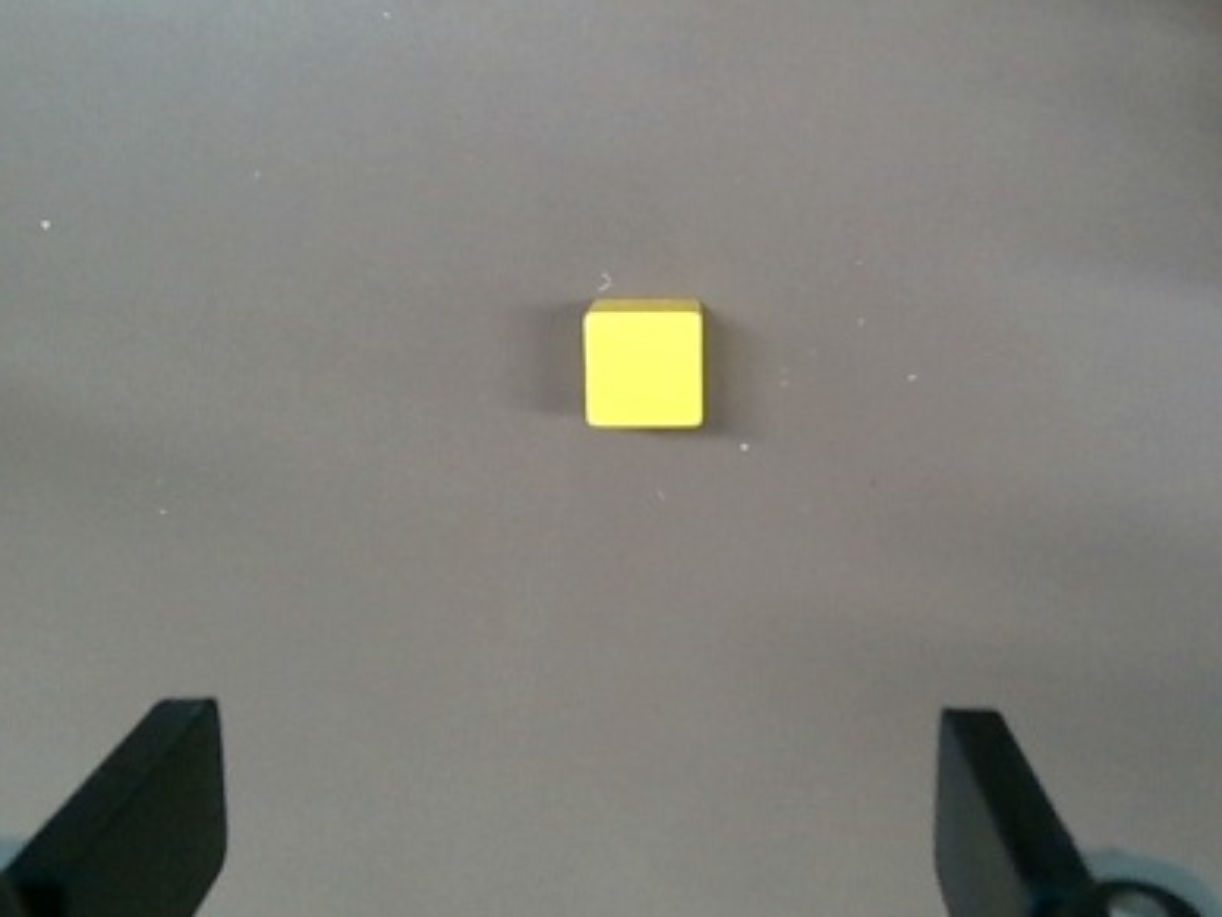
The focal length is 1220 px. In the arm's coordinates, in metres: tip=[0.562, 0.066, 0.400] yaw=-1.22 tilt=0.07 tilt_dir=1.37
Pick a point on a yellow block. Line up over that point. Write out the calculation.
Yellow block: pixel (640, 367)
Going straight down, the gripper lands at: (686, 368)
Gap right in the picture ≈ -0.019 m
Gap up in the picture ≈ 0.001 m
Picture right, in the arm's axes = (cos(yaw), sin(yaw)) = (cos(-1.22), sin(-1.22)) = (0.344, -0.939)
Picture up, in the arm's axes = (-sin(yaw), cos(yaw)) = (0.939, 0.344)
Move = gap right × picture right + gap up × picture up = -0.019 × (0.344, -0.939) + 0.001 × (0.939, 0.344) = (-0.006, 0.018) m
Target = tip + move = (0.562, 0.066) + (-0.006, 0.018) = (0.556, 0.084) m
Distance to move = √((-0.006)² + 0.018²) = 0.019 m
Lined up before the move (within 0.02 m)? 0.019 < 0.02, so yes
